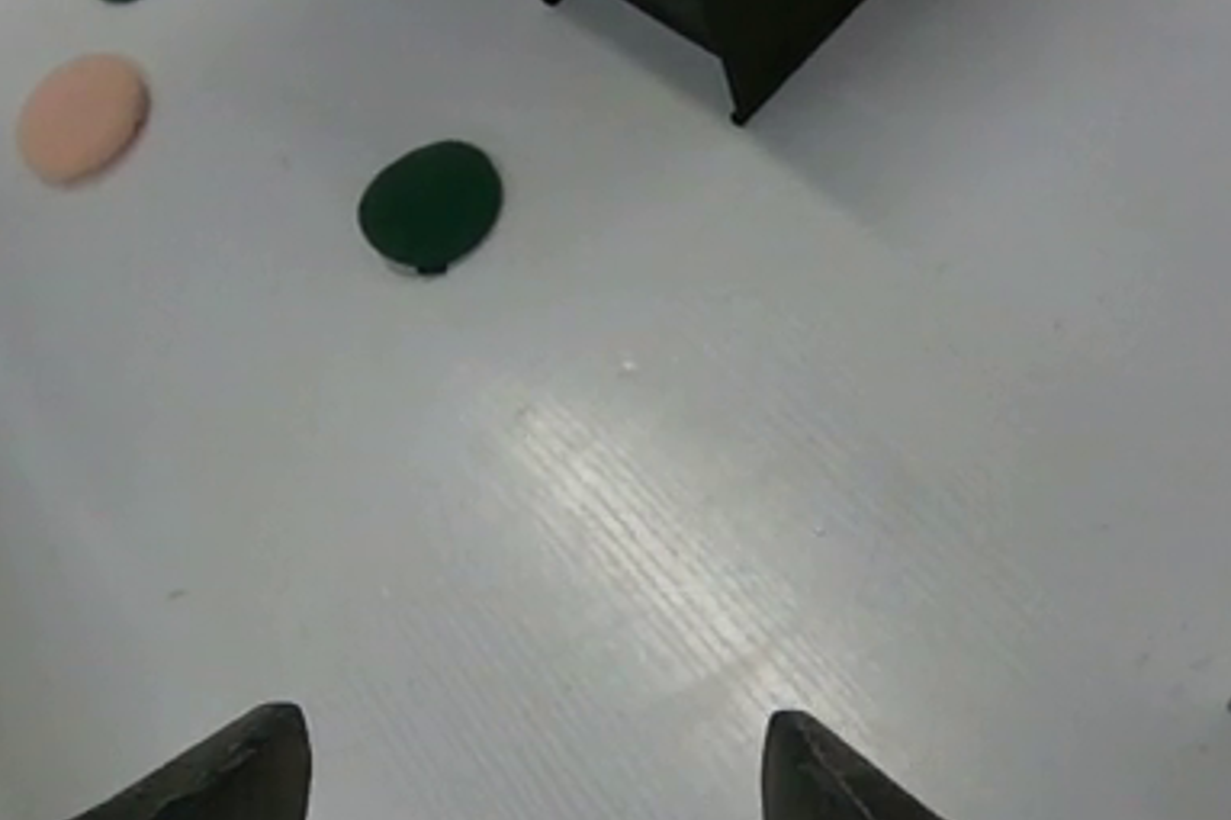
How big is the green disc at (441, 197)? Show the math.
True span ≈ 5.1 cm
Opposite edges: (384, 255), (484, 155)
Apparent span = √((484 - 384)² + (255 - 155)²) = 141 px
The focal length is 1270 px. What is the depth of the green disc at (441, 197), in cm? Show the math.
Depth = focal length · true span / apparent span = 1270 · 5.1 / 141 = 45.9 cm
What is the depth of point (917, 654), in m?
0.357
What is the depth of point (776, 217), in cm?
41.6
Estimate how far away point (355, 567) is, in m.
0.424
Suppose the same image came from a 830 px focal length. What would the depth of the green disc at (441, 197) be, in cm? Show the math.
Depth = focal length · true span / apparent span = 830 · 5.1 / 141 = 30.0 cm
